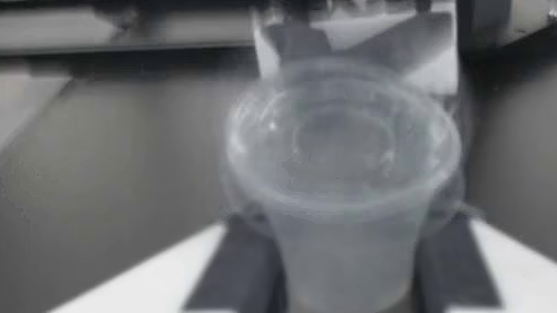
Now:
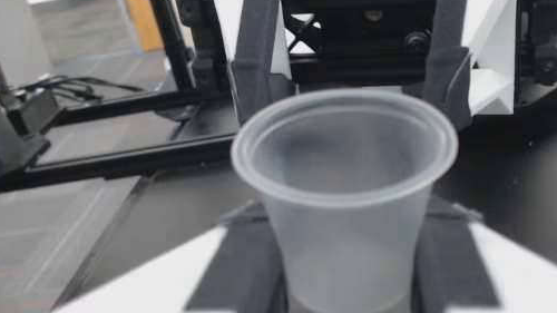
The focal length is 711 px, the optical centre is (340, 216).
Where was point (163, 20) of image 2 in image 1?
out of view
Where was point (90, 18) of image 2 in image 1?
out of view
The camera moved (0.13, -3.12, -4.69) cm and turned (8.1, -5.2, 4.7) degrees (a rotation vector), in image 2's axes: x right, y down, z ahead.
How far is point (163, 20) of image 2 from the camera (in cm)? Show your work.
Same point in image 1: out of view, so can't triangulate
Depth by eye ≈ 79.6 cm
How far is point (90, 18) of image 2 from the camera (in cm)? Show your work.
Same point in image 1: out of view, so can't triangulate
Depth by eye ≈ 475.6 cm
